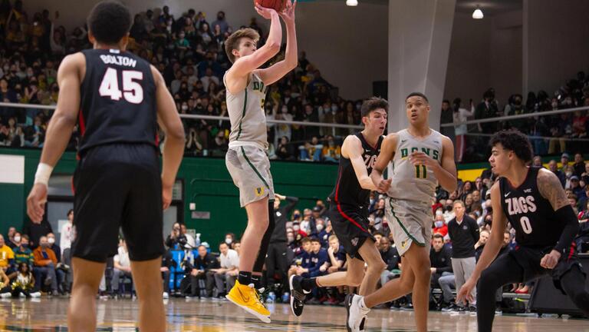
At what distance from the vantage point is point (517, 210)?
6.44m

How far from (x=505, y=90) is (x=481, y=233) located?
17.5m

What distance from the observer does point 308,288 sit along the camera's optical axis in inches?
349

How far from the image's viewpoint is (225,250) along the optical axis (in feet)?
67.0

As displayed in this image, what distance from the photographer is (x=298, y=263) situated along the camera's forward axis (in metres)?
18.8

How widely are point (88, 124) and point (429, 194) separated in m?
3.63

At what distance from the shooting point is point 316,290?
18.3 metres

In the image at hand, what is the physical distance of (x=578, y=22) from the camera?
1097 inches

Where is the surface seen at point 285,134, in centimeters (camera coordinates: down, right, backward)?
(-86, -24, -2392)

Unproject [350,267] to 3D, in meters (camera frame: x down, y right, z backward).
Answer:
(0.95, 0.53, -8.31)

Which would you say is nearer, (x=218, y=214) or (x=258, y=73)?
(x=258, y=73)

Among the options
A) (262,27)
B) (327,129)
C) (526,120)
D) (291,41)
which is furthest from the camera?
(262,27)

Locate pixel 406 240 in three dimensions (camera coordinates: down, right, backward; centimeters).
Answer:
(59, 89, -701)

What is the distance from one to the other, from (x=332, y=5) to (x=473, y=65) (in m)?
5.70

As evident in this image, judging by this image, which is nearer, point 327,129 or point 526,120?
point 526,120

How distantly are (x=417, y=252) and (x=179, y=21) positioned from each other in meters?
22.5

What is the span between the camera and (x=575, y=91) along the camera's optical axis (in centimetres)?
2378

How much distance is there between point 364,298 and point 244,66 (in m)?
2.32

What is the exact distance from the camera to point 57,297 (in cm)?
1867

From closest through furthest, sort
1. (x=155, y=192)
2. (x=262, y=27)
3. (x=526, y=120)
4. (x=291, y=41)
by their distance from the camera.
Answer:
(x=155, y=192) → (x=291, y=41) → (x=526, y=120) → (x=262, y=27)

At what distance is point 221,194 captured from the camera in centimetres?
2519

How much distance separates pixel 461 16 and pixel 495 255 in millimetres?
26783
